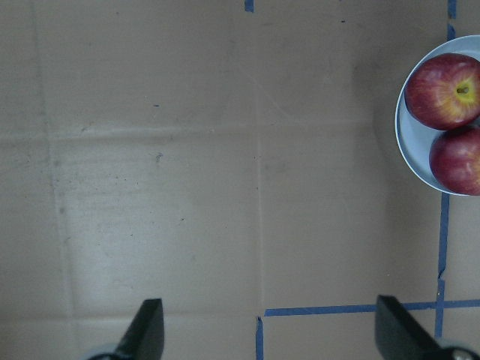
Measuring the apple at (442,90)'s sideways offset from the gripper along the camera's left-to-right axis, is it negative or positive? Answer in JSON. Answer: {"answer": "positive"}
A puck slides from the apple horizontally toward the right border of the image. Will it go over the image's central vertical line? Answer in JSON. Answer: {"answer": "no"}
